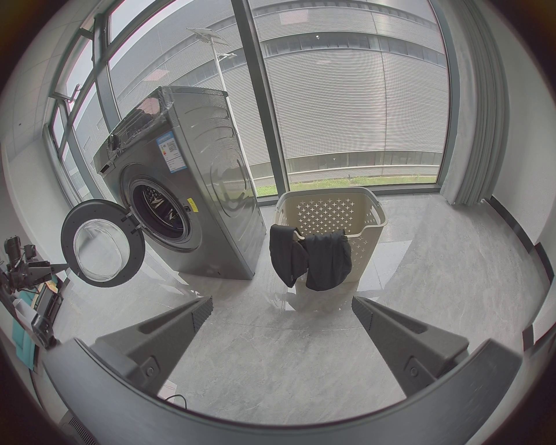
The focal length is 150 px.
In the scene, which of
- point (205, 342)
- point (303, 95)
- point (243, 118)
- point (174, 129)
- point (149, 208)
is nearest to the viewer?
point (174, 129)

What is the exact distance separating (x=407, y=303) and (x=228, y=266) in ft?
2.682

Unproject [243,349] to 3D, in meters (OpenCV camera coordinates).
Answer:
(-0.140, 0.508, 0.480)

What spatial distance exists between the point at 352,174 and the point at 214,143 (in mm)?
1023

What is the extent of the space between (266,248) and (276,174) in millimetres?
505

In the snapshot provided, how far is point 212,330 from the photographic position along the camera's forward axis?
55.5cm

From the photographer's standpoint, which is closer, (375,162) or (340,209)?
(340,209)

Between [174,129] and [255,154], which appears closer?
[174,129]

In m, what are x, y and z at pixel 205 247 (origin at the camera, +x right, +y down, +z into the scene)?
(-0.308, 0.106, 0.593)

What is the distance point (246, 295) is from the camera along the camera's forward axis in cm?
67.6

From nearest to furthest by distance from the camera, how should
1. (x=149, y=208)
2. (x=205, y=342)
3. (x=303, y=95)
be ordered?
(x=205, y=342) → (x=149, y=208) → (x=303, y=95)

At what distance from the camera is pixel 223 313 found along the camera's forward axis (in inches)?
24.37

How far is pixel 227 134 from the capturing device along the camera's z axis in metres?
0.552

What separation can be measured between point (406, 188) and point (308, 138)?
92.0cm

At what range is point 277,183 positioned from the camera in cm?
105.8

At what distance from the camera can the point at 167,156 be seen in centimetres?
34.4

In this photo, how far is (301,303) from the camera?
59.9 cm

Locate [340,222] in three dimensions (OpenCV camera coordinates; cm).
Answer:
(29.8, 0.3, 69.5)

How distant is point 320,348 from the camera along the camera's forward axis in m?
0.441

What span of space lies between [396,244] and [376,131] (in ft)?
2.542

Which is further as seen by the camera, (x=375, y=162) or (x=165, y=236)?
(x=375, y=162)

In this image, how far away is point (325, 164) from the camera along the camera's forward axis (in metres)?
1.064

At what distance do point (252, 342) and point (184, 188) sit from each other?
620mm
